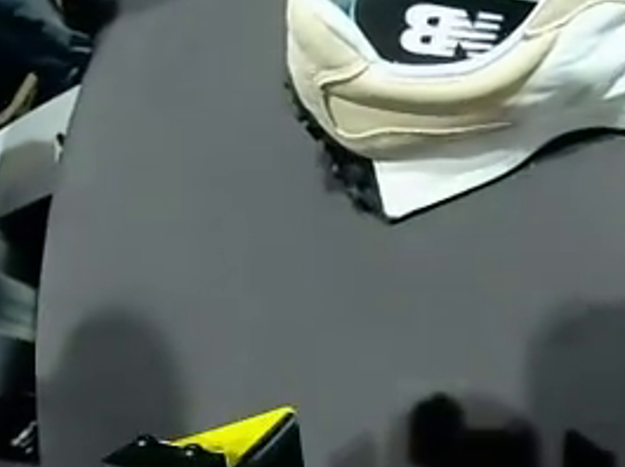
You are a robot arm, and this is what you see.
Is point (x=397, y=385) nearer than 11 centimeters to the camera or not? True or false?
False
Which one is closer to the lens, point (x=373, y=451) or point (x=152, y=67), in this image? Tell me briefly.
Looks like point (x=373, y=451).
What distance separates point (x=229, y=416) from point (x=152, y=67) (cm)? A rough figure will do. Answer in a sentence.
That's roughly 28 centimeters.
Which sits closer to the camera, point (x=79, y=100) or point (x=229, y=416), in this frame? Answer in a sentence.
I'd say point (x=229, y=416).
Who's farther from the camera here, point (x=383, y=359) or point (x=170, y=380)? Answer in a sentence.
Point (x=170, y=380) is further away.
Compute the norm of the vector from point (x=170, y=380) to point (x=373, y=451). (in cm) A rough figure will do. Tell me briefly.
Just about 12 centimeters.
Measure point (x=397, y=385) to point (x=79, y=100), straight line. (in cm) A rough figure will do. Tell me briefly.
Just about 37 centimeters.
